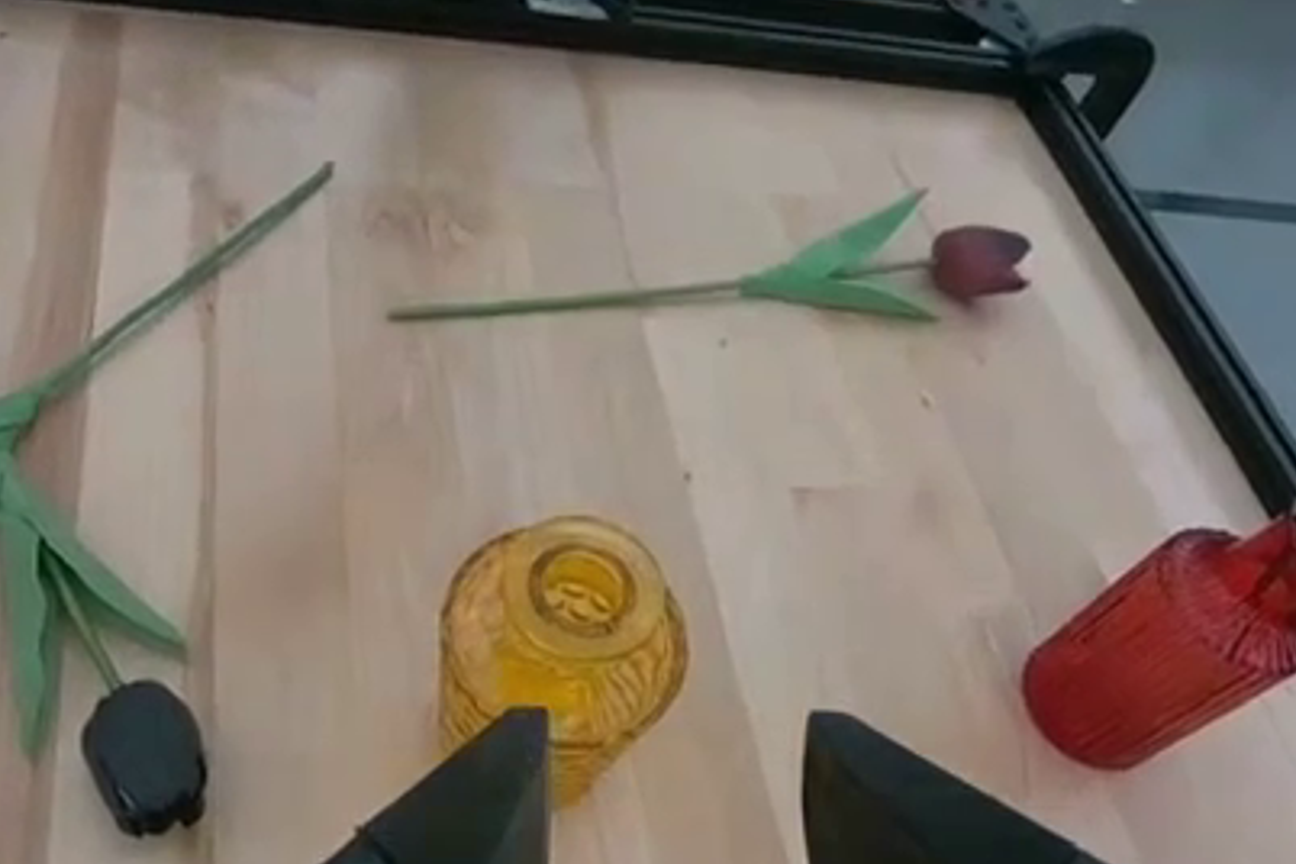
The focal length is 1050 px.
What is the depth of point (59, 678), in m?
0.34
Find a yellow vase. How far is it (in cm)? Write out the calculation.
Location: (562, 636)
Edge pixels: (449, 596), (665, 705)
Apparent size = √((665 − 449)² + (705 − 596)²) = 242 px
True size ≈ 6.8 cm
Depth = focal length × true size ÷ apparent size = 1050 × 6.8 ÷ 242 = 29.5 cm
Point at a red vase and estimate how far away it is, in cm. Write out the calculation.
Location: (1194, 636)
Edge pixels: (1154, 551), (1242, 701)
Apparent size = √((1242 − 1154)² + (701 − 551)²) = 174 px
True size ≈ 5.8 cm
Depth = focal length × true size ÷ apparent size = 1050 × 5.8 ÷ 174 = 35.0 cm
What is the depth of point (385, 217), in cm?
48.7
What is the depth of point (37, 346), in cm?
40.6
